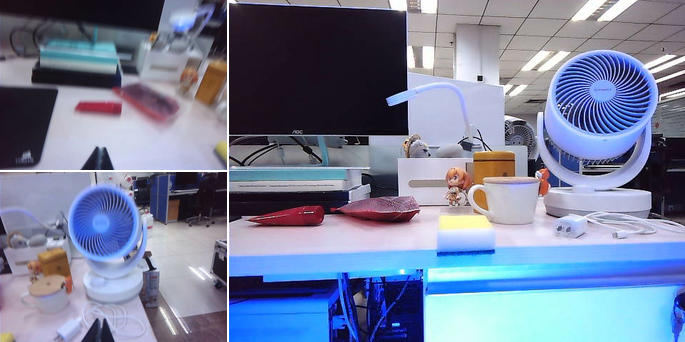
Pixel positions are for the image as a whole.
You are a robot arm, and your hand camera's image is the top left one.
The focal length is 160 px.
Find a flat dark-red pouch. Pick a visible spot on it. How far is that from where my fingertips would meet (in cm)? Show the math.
Where the fingertips would meet: pixel (100, 149), depth ≈ 9.5 cm
Flat dark-red pouch: pixel (149, 102), depth ≈ 47.3 cm
Ahead = object depth - fingertip depth = 47.3 - 9.5 = 37.8 cm
Right of the fingertips ≈ 10.5 cm
Down from the fingertips ≈ 1.1 cm
Total distance = sqrt(ahead^2 + right^2 + down^2) = sqrt(37.8^2 + 10.5^2 + 1.1^2) = 39.2 cm
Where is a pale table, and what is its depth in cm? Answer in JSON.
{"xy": [142, 142], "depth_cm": 37.3}
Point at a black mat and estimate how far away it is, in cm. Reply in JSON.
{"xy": [23, 124], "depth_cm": 36.6}
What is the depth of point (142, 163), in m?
0.326
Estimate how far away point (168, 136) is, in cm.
40.2
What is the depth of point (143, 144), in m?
0.369
